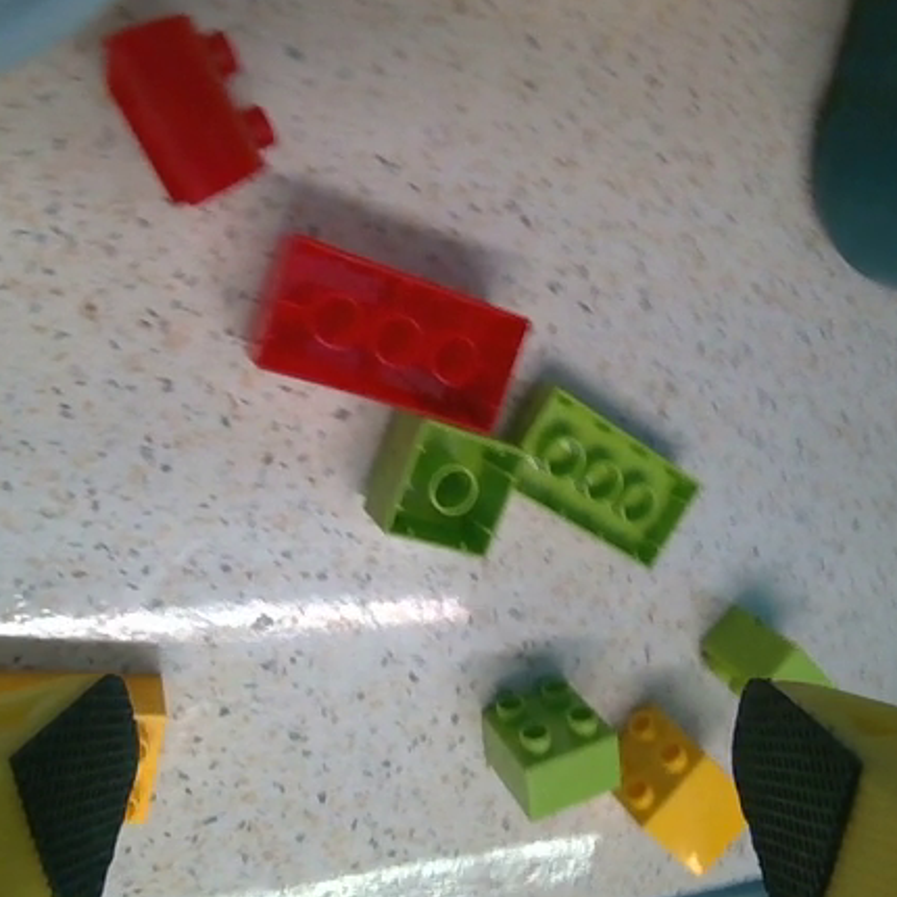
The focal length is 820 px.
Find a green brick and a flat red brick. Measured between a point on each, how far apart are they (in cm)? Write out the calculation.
Green brick: pixel (441, 482), depth ≈ 21.3 cm
Flat red brick: pixel (391, 336), depth ≈ 19.6 cm
Gap across the image ≈ 3.8 cm
Depth gap = 21.3 - 19.6 = 1.7 cm
Total distance = √(gap across the image² + depth gap²) = √(3.8² + 1.7²) = 4.2 cm
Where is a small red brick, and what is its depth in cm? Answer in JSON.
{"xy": [182, 105], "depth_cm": 14.8}
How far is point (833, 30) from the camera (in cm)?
24.5
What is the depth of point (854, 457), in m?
0.292
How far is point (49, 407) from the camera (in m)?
0.193
